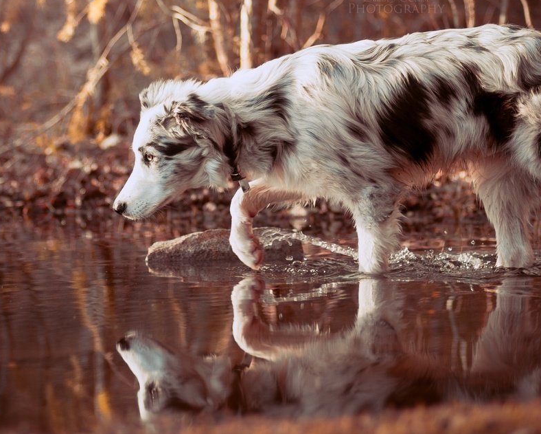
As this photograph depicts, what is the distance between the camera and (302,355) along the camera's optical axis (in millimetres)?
4481

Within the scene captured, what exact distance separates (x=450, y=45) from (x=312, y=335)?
2272 mm

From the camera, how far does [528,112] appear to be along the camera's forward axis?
5795mm

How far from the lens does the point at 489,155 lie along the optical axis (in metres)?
6.16

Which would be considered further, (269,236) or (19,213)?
(19,213)

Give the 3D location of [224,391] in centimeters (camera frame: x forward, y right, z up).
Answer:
(387, -19, -70)

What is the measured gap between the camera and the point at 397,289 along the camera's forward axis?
5.99 metres

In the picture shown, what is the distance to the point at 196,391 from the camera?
3.89 m

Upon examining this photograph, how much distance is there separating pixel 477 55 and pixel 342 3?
35.5 feet

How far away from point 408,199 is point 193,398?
6832mm

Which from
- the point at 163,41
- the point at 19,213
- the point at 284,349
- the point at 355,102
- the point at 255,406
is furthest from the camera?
the point at 163,41

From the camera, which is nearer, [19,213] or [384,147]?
[384,147]

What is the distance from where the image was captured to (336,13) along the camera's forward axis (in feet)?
57.8

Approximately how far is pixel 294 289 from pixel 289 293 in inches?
5.2

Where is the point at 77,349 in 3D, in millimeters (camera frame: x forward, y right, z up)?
(4660, -940, -644)

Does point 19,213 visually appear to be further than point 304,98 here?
Yes

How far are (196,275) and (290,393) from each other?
10.00 feet

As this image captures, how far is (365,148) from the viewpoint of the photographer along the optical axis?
239 inches

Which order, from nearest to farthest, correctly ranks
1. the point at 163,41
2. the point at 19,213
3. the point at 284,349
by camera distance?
the point at 284,349 < the point at 19,213 < the point at 163,41

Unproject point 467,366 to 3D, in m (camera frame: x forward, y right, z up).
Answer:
(4.16, 0.83, -0.63)

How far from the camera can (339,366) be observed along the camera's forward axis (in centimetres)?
424

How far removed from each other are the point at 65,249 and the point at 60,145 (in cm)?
452

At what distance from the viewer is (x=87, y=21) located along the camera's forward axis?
2389 centimetres
